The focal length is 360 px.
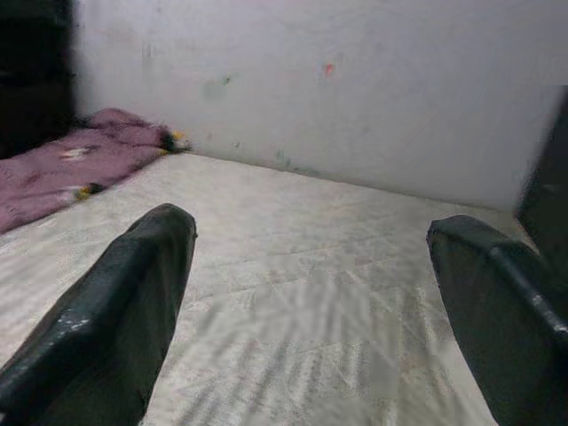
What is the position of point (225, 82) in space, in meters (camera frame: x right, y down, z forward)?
(-0.211, -0.478, 1.362)

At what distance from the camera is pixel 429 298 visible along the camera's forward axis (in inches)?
30.89

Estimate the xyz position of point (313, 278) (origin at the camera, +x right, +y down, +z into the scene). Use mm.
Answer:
(72, 155, 820)

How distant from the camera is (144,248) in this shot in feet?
0.233

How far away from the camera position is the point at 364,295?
30.72 inches

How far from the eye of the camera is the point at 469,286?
0.272 ft

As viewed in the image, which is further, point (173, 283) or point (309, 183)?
point (309, 183)

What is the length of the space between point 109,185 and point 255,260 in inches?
23.91

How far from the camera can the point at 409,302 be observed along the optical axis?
0.771 metres

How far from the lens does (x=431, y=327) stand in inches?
27.94

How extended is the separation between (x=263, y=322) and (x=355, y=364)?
0.183 m

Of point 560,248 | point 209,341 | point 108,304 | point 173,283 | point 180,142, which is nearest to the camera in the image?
point 108,304

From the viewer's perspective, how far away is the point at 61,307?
0.058 m

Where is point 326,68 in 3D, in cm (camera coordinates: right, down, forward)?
(15.0, -47.9, 122.4)

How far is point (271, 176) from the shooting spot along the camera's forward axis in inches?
52.72

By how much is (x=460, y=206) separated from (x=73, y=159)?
1.339 m

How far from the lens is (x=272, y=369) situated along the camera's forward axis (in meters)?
0.595

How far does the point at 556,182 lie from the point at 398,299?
571 mm

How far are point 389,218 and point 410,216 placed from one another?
7.3 centimetres

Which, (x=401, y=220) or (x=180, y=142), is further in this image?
(x=180, y=142)

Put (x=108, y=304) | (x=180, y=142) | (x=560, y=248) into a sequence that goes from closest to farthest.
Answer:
(x=108, y=304), (x=560, y=248), (x=180, y=142)

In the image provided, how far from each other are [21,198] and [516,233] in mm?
1411
